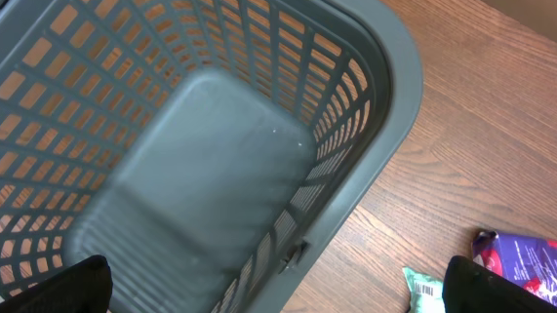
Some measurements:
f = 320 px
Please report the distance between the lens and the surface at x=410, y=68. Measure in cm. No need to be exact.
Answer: 20
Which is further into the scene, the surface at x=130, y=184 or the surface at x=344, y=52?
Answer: surface at x=130, y=184
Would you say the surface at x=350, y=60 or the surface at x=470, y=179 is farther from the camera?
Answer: surface at x=470, y=179
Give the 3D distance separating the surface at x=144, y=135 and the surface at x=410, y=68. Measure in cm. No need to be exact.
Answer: 40
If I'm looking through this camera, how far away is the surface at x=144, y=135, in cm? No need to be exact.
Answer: 48
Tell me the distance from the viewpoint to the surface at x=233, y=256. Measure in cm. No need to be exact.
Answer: 45
